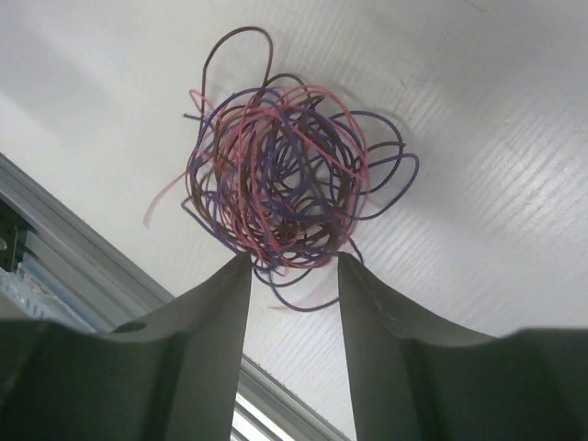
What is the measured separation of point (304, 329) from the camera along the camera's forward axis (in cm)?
25.4

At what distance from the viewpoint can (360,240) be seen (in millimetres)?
219

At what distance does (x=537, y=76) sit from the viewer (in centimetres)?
16.4

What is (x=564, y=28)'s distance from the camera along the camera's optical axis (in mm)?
156

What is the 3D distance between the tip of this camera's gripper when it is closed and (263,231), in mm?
51

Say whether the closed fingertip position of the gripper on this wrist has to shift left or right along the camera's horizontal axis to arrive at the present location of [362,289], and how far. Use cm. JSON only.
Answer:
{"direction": "right", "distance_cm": 2.1}

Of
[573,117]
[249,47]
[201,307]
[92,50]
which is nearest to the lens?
[201,307]

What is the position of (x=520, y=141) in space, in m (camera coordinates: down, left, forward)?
(-0.039, -0.109, 0.174)

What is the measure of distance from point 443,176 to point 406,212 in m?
0.028

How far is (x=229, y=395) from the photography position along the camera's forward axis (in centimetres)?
10.8

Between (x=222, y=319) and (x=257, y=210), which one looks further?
(x=257, y=210)

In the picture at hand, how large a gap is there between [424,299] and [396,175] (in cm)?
7.7

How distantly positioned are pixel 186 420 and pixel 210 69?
0.207 metres

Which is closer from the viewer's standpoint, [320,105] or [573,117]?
[573,117]

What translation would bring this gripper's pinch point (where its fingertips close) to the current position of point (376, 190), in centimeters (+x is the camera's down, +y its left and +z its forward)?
(-3.6, -4.7, 5.7)

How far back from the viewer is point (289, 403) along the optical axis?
0.280 meters

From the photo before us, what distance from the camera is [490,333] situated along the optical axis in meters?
0.204

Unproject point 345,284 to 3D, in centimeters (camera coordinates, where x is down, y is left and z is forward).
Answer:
(2.3, -1.8, 13.4)

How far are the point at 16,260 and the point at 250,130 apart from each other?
1.053ft

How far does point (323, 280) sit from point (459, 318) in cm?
8.5

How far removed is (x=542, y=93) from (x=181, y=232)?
0.237 metres

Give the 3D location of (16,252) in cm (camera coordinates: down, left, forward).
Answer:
(3.0, 28.0, 35.1)

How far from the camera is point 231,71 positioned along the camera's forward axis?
219 mm

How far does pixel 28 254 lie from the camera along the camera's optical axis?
359 millimetres

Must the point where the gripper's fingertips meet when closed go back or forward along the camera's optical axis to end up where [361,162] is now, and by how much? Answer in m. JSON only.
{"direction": "forward", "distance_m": 0.050}

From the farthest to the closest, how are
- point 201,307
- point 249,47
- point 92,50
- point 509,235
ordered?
point 92,50 → point 249,47 → point 509,235 → point 201,307
